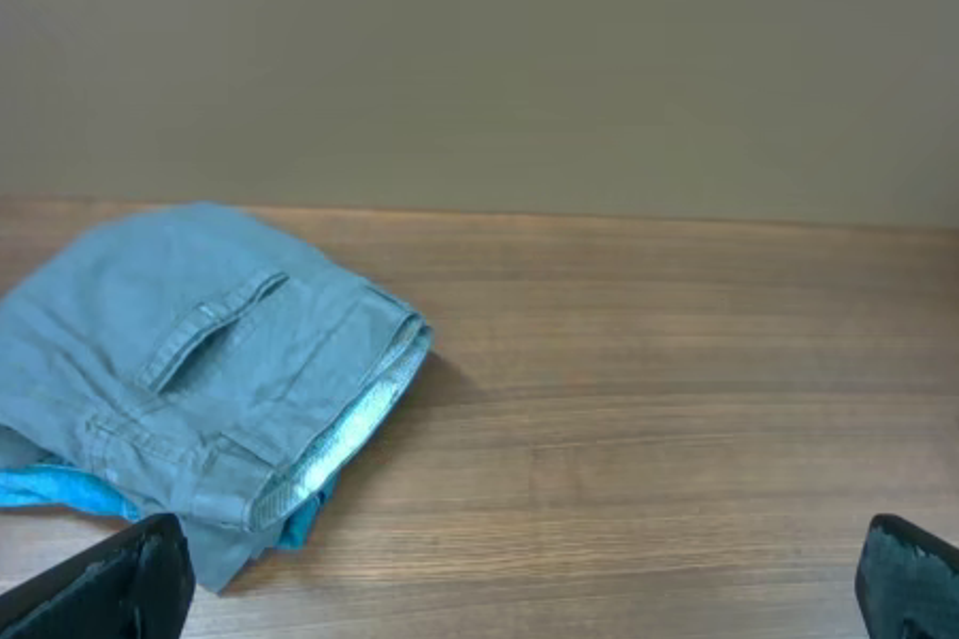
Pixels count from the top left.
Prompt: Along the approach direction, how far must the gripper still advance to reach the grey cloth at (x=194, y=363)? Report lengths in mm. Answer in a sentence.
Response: In the gripper's forward direction, the gap from the tips to the grey cloth at (x=194, y=363) measures 336 mm.

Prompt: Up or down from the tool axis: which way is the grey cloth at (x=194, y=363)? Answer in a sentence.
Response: To aim directly at the grey cloth at (x=194, y=363), the end effector must shift, in its own frame, down.

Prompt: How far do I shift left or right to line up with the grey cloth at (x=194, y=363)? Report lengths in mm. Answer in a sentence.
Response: The TCP must translate sideways to align with the grey cloth at (x=194, y=363), by 230 mm to the left.

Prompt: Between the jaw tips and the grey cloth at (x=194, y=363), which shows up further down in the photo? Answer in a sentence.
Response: In the photo, the jaw tips appear further down.

